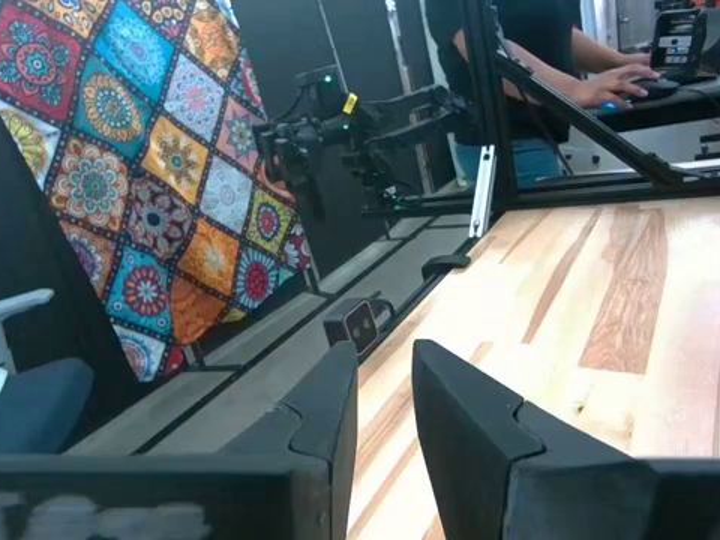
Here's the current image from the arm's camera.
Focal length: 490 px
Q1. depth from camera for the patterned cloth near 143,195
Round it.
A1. 2.1 m

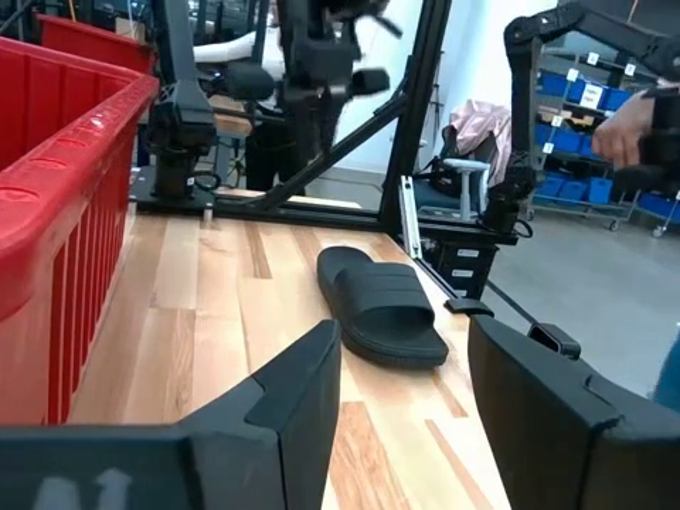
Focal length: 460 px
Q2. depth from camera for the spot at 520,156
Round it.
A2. 0.9 m

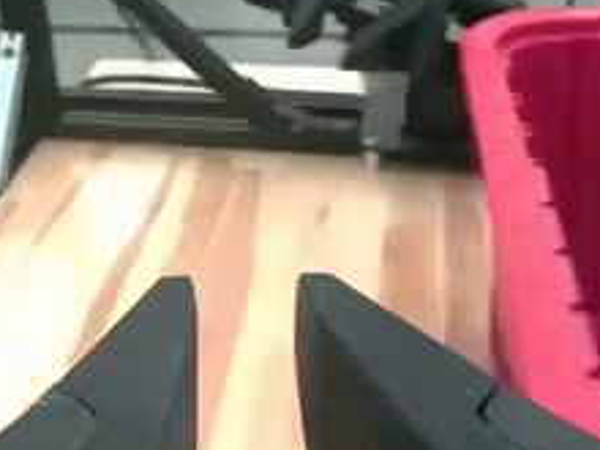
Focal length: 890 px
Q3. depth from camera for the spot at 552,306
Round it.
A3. 0.3 m

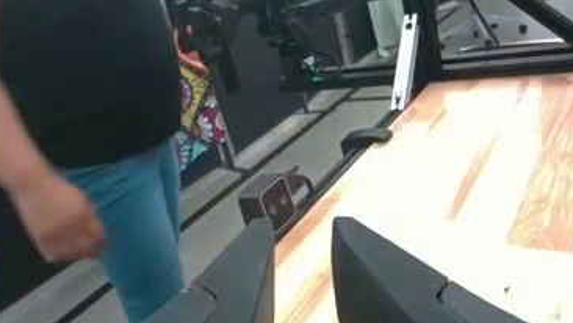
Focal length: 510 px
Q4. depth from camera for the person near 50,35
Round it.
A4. 0.7 m

